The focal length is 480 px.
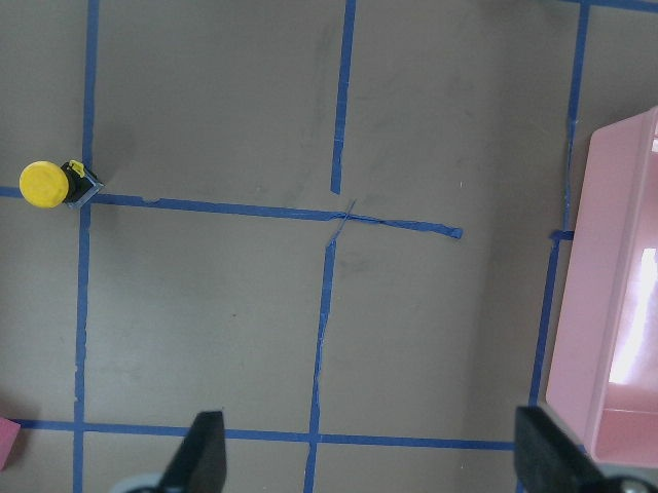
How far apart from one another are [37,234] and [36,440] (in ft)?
0.700

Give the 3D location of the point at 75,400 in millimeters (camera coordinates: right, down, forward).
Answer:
(-261, 156, 487)

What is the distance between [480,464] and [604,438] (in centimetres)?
12.8

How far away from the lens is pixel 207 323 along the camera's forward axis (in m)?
0.486

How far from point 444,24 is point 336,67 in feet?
0.374

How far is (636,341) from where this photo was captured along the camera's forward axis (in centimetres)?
51.4

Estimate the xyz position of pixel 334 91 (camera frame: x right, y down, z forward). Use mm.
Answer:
(4, -153, 467)

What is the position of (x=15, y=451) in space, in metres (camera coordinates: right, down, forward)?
(-0.325, 0.210, 0.490)

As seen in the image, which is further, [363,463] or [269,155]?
[363,463]

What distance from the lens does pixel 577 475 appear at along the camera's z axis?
11.0 centimetres

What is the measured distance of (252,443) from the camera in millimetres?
503

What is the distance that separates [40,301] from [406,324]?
1.213ft

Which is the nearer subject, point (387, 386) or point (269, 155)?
point (269, 155)

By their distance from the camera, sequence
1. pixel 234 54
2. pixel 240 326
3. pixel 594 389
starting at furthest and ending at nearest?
pixel 240 326 > pixel 234 54 > pixel 594 389

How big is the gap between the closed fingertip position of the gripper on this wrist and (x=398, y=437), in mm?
385

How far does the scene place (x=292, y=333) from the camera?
492 millimetres

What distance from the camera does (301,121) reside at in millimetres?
469

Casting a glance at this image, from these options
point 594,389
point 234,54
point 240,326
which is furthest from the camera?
point 240,326

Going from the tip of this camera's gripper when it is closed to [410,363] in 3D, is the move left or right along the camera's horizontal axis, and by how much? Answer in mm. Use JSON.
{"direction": "right", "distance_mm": 72}

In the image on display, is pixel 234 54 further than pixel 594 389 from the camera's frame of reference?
Yes

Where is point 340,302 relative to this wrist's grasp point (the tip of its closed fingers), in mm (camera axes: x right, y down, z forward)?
(-2, -2, 331)

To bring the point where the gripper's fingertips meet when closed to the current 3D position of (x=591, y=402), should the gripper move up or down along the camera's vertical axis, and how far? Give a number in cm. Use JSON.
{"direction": "down", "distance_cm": 8.1}

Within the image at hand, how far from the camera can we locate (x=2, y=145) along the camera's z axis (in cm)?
45.6

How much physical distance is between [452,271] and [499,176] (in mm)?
108

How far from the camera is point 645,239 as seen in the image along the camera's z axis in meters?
0.502

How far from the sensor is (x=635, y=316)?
1.674 ft

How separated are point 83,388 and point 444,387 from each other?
1.228 ft
